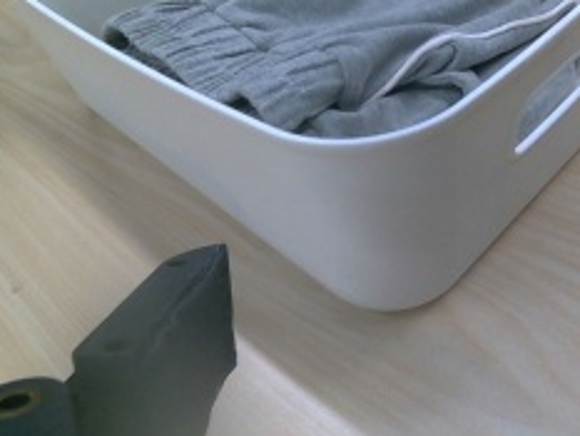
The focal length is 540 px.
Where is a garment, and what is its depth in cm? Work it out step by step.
Position in the image: (342, 31)
Endpoints: (117, 17), (487, 63)
Apparent size = √((487 − 117)² + (63 − 17)²) = 373 px
Physical size ≈ 17.5 cm
Depth = focal length × physical size / apparent size = 540 × 17.5 / 373 = 25.3 cm
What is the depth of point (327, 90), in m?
0.215
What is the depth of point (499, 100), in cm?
14.2
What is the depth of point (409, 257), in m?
0.173
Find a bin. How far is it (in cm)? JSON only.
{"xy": [342, 218], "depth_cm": 15.6}
